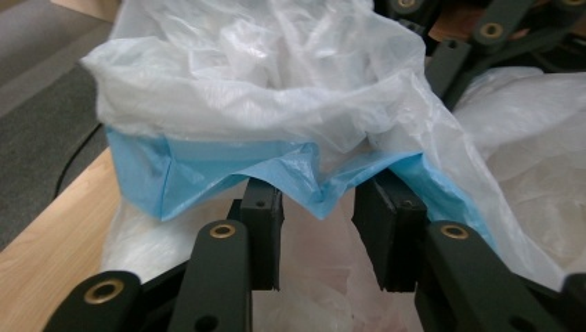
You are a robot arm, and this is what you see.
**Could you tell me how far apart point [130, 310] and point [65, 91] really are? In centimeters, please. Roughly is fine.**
176 centimetres

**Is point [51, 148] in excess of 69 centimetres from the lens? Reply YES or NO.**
YES

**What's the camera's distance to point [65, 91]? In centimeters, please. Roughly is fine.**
141 centimetres

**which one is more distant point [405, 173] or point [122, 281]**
point [405, 173]

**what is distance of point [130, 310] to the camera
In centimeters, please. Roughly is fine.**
5 centimetres

